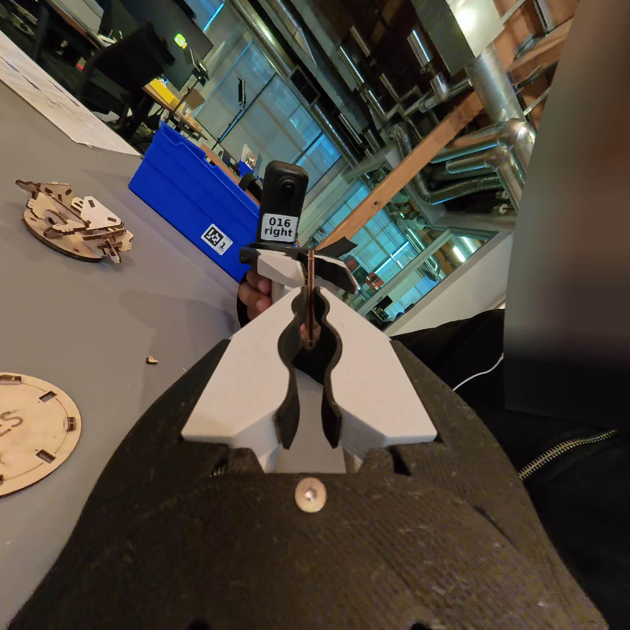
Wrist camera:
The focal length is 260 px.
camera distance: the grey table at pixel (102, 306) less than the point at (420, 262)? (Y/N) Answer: Y.
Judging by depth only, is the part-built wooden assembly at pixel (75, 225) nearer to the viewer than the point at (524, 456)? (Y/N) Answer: Y.
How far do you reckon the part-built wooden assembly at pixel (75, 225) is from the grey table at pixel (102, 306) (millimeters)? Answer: Roughly 59 millimeters.
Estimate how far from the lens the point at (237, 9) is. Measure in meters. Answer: Roughly 4.782 meters.
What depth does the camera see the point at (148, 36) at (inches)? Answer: Roughly 57.6 inches.
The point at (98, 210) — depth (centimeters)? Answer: Roughly 22.3 centimeters.
